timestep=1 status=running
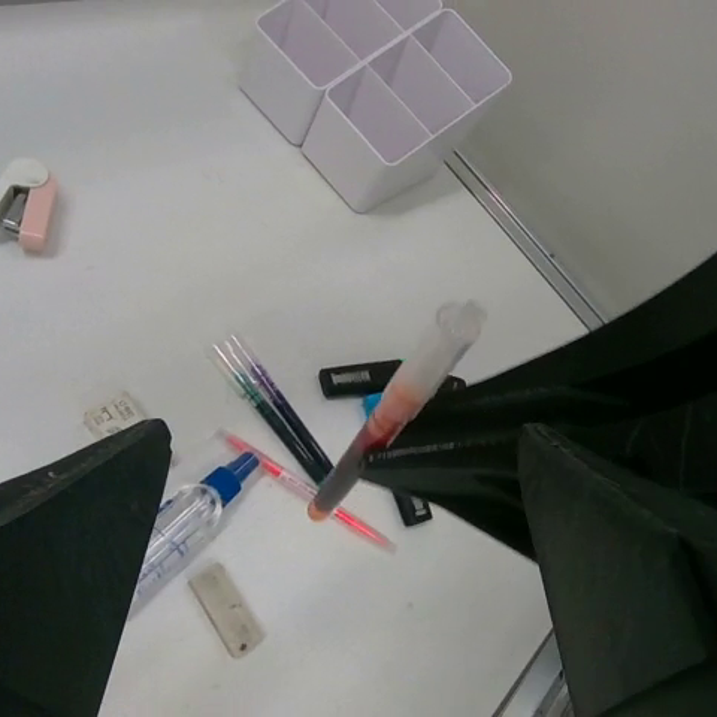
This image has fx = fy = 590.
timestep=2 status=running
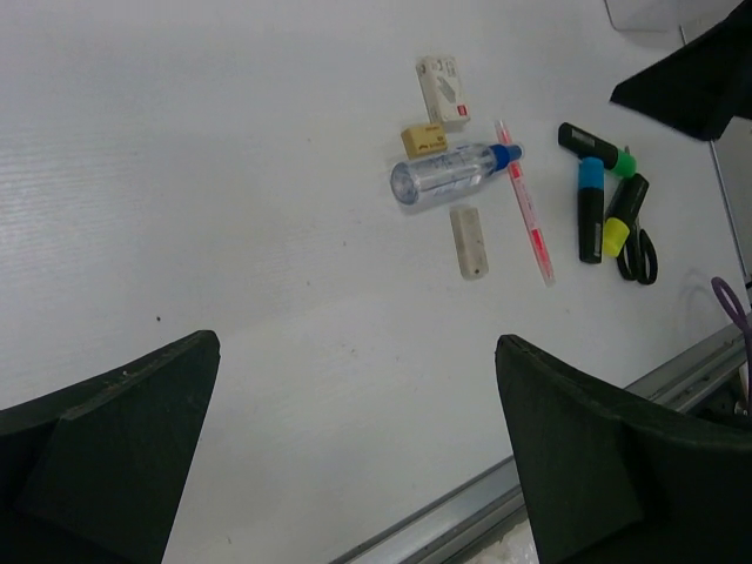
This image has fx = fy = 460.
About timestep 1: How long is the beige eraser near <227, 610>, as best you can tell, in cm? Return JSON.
{"answer_cm": 5.6}

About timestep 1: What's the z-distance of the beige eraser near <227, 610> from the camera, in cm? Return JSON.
{"answer_cm": 35.2}

